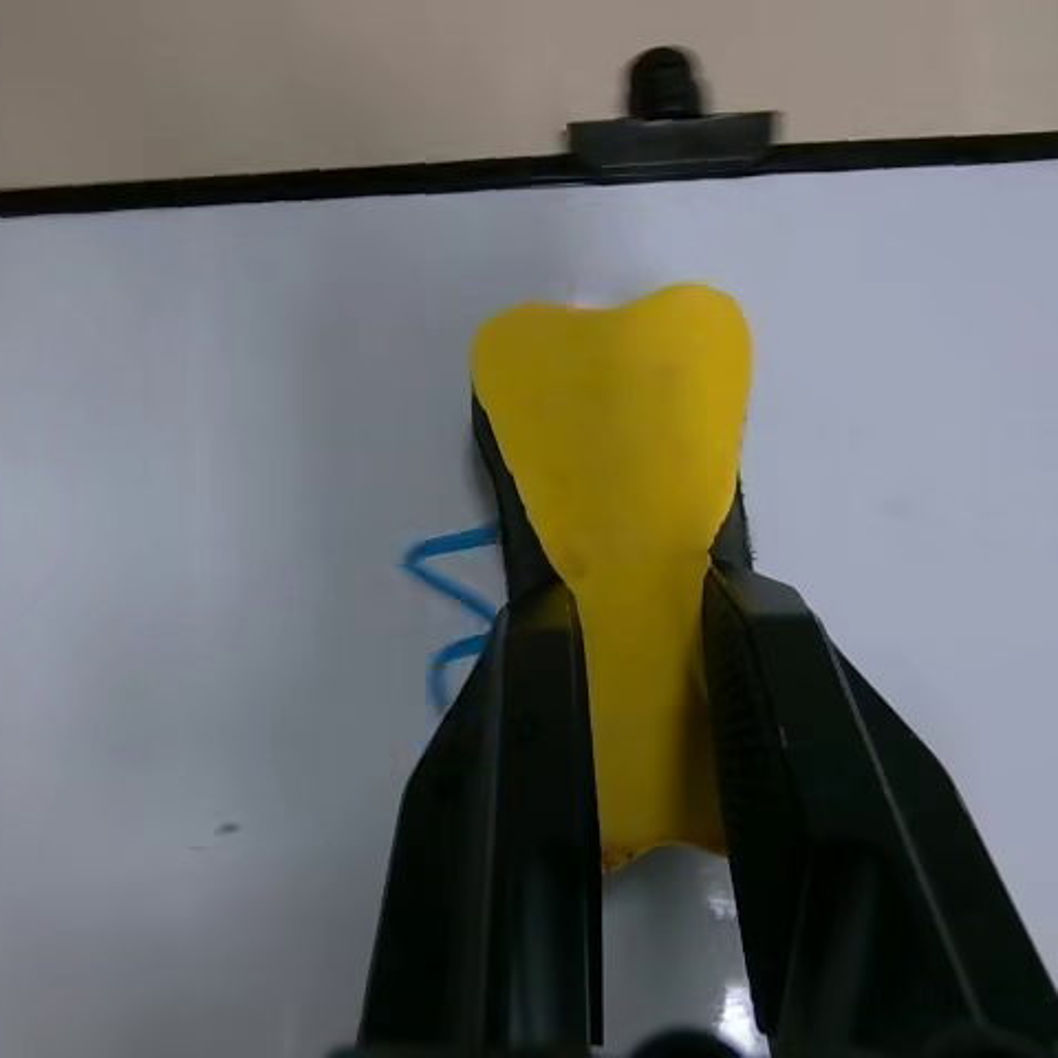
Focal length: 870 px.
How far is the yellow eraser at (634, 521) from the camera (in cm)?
10.3
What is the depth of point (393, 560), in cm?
11.8
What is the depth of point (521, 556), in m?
0.108
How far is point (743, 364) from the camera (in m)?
0.113
